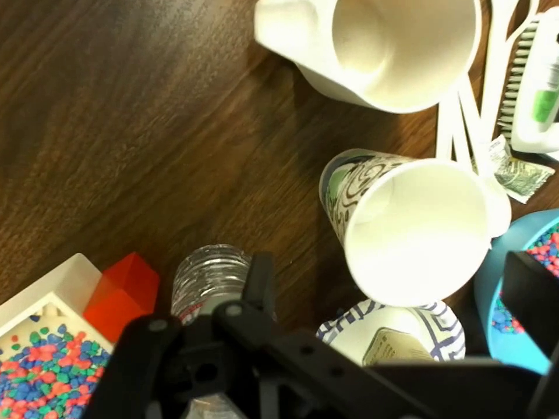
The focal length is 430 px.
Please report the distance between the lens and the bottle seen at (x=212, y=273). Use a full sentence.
The camera sees the bottle seen at (x=212, y=273) at a depth of 28.1 centimetres.
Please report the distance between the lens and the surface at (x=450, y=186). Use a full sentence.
The camera sees the surface at (x=450, y=186) at a depth of 22.9 centimetres.
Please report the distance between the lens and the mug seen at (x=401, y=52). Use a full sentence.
The camera sees the mug seen at (x=401, y=52) at a depth of 29.3 centimetres.
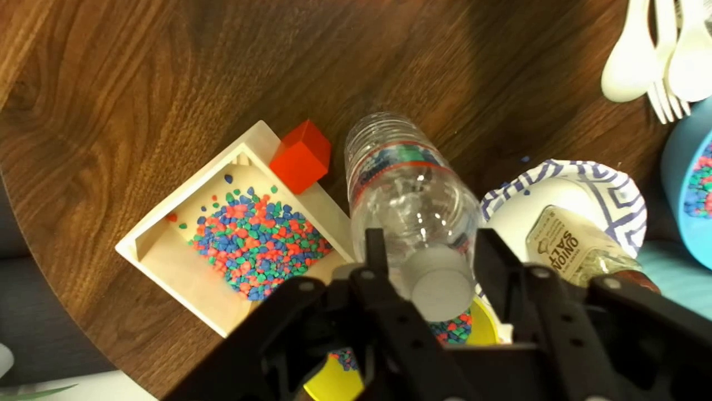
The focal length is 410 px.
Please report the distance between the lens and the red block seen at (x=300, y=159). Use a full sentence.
The camera sees the red block seen at (x=300, y=159) at a depth of 27.5 centimetres.
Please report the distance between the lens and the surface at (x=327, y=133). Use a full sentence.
The camera sees the surface at (x=327, y=133) at a depth of 33.1 centimetres.
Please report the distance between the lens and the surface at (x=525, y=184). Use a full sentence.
The camera sees the surface at (x=525, y=184) at a depth of 30.7 centimetres.
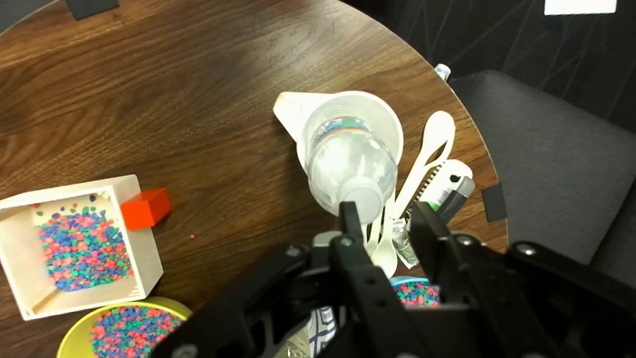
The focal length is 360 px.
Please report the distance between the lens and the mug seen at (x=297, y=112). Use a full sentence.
The camera sees the mug seen at (x=297, y=112) at a depth of 34.6 centimetres.
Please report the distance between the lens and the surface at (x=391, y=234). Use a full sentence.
The camera sees the surface at (x=391, y=234) at a depth of 47.5 centimetres.
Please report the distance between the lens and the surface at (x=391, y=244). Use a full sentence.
The camera sees the surface at (x=391, y=244) at a depth of 47.8 centimetres.
